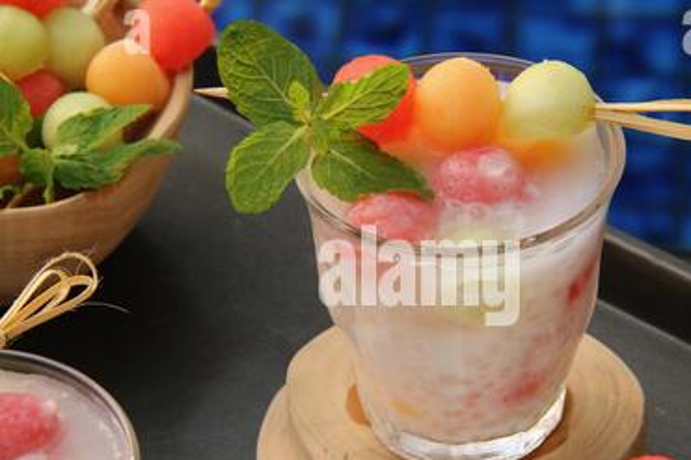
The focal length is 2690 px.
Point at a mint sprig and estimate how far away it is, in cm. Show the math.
Position in the image: (306, 123)
Edge pixels: (218, 66), (431, 196)
Size in pixels = √((431 − 218)² + (196 − 66)²) = 250 px
Actual size ≈ 6.4 cm
Distance = focal length × actual size / size in pixels = 2690 × 6.4 / 250 = 68.9 cm
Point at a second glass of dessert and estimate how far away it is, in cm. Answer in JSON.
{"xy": [474, 259], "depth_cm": 66.8}
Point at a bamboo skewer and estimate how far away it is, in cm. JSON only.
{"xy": [643, 121], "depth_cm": 69.0}
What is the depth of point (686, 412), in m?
0.76
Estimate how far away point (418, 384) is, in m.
0.71
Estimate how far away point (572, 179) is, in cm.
69.7
